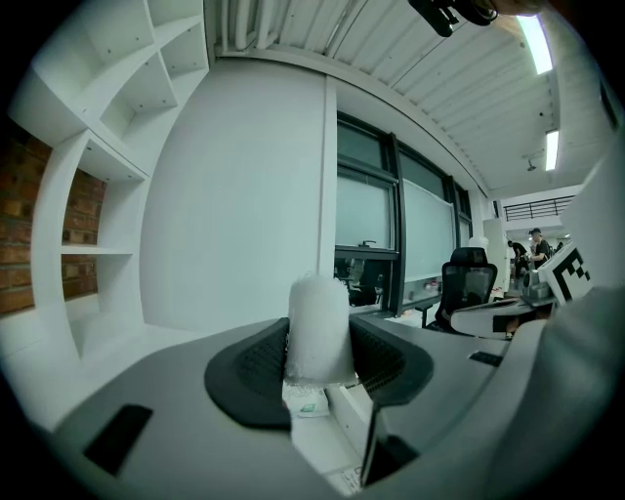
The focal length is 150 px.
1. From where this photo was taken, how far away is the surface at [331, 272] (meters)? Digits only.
0.823
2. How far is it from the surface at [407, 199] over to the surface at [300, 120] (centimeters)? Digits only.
138.3
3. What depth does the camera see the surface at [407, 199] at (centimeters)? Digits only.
148.2
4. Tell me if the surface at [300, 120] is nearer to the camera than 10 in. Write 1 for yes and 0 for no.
0
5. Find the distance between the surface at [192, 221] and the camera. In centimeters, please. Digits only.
58.5
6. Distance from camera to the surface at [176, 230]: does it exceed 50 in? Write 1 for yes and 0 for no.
0
